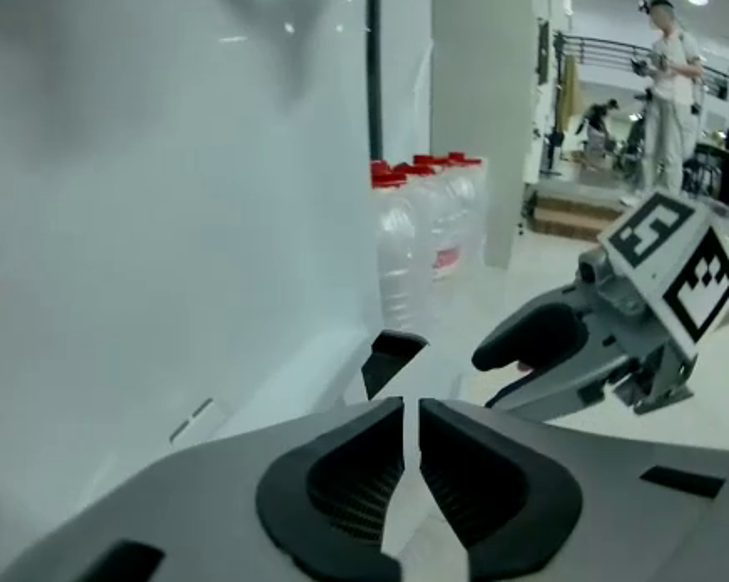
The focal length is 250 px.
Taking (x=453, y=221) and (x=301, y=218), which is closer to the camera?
(x=301, y=218)

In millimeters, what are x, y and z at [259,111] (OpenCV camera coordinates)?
(-55, -86, 106)

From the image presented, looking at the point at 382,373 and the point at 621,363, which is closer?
the point at 621,363

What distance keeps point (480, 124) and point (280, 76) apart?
3.356 feet

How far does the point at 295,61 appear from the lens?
0.104 m

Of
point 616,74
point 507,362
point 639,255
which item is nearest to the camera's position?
point 639,255

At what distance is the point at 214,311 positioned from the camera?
0.118 meters

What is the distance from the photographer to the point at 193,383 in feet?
0.366

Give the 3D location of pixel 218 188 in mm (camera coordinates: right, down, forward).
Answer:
(-67, -45, 105)

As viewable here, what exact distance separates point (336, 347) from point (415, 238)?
37.5cm

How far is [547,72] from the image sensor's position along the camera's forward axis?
2.969ft

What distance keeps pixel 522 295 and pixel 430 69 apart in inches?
40.25

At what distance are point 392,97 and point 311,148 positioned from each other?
1.162 meters

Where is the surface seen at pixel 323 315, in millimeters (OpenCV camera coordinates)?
(-30, 18, 184)

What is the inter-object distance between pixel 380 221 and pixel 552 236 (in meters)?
1.461

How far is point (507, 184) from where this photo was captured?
0.862 m

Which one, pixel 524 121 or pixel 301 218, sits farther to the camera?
pixel 524 121

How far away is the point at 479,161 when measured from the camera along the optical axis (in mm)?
757

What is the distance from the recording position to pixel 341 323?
0.191 metres

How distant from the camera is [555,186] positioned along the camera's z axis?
1.609 meters

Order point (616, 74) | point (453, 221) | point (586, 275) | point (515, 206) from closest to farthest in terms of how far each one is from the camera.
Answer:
1. point (586, 275)
2. point (453, 221)
3. point (515, 206)
4. point (616, 74)

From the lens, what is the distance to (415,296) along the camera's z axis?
56.0cm

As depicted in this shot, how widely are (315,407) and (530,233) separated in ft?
5.599
